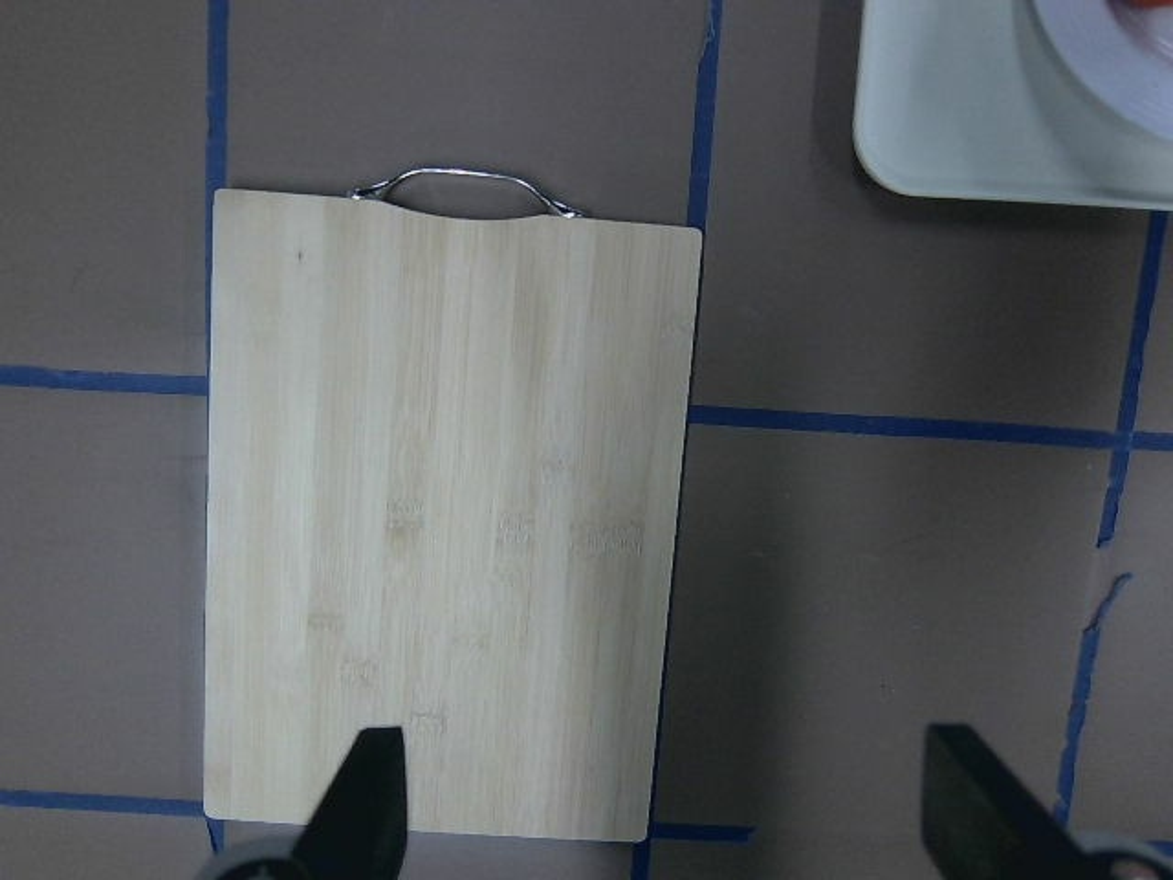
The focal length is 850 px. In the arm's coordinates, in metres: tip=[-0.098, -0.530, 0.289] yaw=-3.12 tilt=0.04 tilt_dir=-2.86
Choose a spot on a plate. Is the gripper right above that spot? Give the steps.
Plate: pixel (1113, 44)
Going straight down, the gripper lands at: (600, 498)
Error right in the picture ≈ 0.260 m
Error up in the picture ≈ 0.222 m
Picture right, in the arm's axes = (cos(yaw), sin(yaw)) = (cos(-3.12), sin(-3.12)) = (-1.000, -0.022)
Picture up, in the arm's axes = (-sin(yaw), cos(yaw)) = (0.022, -1.000)
Move = error right * picture right + error up * picture up = 0.260 * (-1.000, -0.022) + 0.222 * (0.022, -1.000) = (-0.255, -0.228) m
Goal = tip + move = (-0.098, -0.530) + (-0.255, -0.228) = (-0.353, -0.758) m
Distance to move = sqrt((-0.255)^2 + (-0.228)^2) = 0.342 m
Lined up (within 0.02 m)? 0.342 >= 0.02, so no
